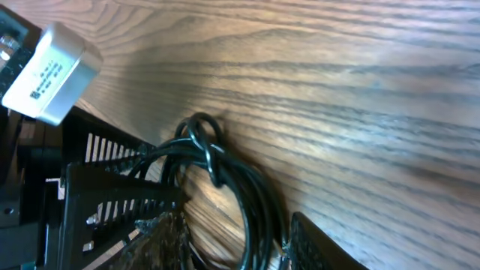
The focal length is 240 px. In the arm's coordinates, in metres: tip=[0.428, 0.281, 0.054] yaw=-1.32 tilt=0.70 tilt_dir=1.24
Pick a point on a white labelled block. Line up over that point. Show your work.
White labelled block: at (49, 71)
Where the gripper would land: (297, 187)
Offset right in the image ≈ -0.084 m
Offset up in the image ≈ 0.063 m
Image right, in the arm's axes = (cos(yaw), sin(yaw)) = (cos(-1.32), sin(-1.32)) = (0.248, -0.969)
Image up, in the arm's axes = (-sin(yaw), cos(yaw)) = (0.969, 0.248)
Move = offset right * image right + offset up * image up = -0.084 * (0.248, -0.969) + 0.063 * (0.969, 0.248) = (0.040, 0.097) m
Target = tip + move = (0.428, 0.281) + (0.040, 0.097) = (0.468, 0.378) m
Length of the move = sqrt(0.040^2 + 0.097^2) = 0.105 m
Already lined up (within 0.02 m)? 0.105 >= 0.02, so no
